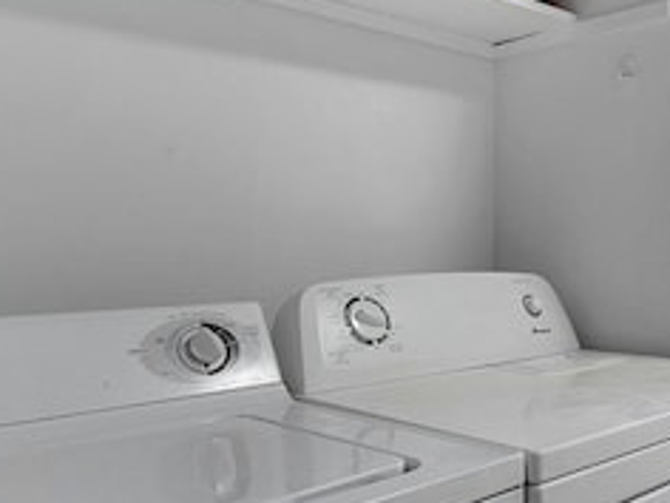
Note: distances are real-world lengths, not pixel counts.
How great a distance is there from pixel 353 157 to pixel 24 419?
98 cm

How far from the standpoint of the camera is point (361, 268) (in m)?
1.91

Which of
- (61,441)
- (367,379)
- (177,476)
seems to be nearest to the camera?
(177,476)

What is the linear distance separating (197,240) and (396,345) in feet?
1.60

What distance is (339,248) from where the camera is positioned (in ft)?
6.12

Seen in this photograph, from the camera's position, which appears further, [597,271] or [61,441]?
[597,271]

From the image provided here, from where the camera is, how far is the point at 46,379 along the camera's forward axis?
47.5 inches

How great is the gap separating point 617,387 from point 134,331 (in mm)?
819

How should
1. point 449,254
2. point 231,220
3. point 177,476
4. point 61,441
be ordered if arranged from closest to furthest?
point 177,476 → point 61,441 → point 231,220 → point 449,254

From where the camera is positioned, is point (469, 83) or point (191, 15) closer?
point (191, 15)

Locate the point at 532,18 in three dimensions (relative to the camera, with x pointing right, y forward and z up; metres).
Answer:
(0.50, 1.83, 0.59)

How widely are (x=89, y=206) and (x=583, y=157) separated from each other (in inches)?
44.7

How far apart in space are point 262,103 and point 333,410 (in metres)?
0.79

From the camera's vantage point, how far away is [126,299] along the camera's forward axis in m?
1.59

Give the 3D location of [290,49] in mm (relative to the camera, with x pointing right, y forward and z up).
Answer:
(-81, 1793, 462)

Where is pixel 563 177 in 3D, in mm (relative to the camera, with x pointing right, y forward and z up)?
(612, 1916, 197)

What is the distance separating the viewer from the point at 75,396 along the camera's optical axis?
47.6 inches

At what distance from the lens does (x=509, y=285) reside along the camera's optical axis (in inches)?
69.1

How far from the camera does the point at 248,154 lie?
1.75m

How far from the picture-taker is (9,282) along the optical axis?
1.49 meters

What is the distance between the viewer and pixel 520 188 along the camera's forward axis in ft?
6.70

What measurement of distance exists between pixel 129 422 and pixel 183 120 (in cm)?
69

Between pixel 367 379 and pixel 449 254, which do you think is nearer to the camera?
pixel 367 379
